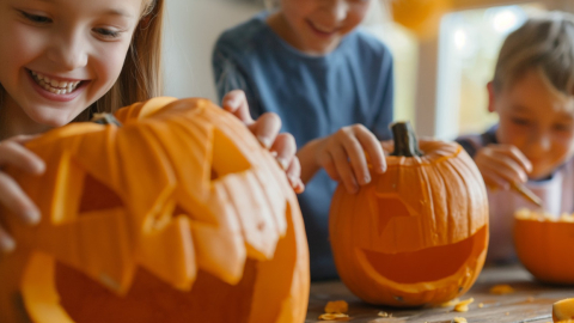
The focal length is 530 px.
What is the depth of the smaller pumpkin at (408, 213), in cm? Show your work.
Edges: (405, 121), (405, 306)
Real size ≈ 34.6 cm
Size in the image = 306 - 121 = 185 px
Distance = focal length × real size / size in the image = 530 × 34.6 / 185 = 99.1 cm
